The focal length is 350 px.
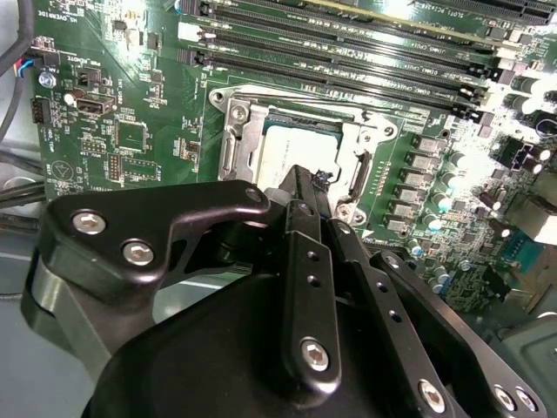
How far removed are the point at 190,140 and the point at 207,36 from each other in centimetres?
5.5

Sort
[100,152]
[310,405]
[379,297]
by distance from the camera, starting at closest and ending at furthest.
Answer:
[310,405] → [379,297] → [100,152]

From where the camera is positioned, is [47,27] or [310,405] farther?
[47,27]

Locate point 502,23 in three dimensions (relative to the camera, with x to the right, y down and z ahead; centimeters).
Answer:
(10.9, -8.9, 16.5)

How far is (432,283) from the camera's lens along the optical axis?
0.23 meters

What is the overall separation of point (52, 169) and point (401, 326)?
205mm

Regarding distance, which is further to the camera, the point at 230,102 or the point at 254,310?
the point at 230,102

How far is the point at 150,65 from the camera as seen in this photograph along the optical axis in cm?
17.3

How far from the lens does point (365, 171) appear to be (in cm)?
19.4

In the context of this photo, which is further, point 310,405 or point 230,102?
point 230,102

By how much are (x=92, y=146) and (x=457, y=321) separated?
0.19 metres

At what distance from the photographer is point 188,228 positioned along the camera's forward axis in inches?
3.56

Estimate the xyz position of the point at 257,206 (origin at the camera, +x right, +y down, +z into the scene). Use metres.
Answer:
(-0.006, 0.000, 0.107)

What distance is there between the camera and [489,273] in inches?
9.09

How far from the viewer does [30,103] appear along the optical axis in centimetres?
17.8

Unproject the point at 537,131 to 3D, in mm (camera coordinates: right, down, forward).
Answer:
(131, -38, 171)

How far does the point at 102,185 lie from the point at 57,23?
0.09 meters

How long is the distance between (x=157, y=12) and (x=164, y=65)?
0.02 metres

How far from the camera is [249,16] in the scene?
16.1cm

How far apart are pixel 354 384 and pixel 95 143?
0.605ft

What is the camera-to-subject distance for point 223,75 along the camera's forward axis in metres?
0.18

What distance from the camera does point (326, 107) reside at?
0.597 feet

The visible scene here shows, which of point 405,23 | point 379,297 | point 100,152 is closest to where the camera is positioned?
point 379,297
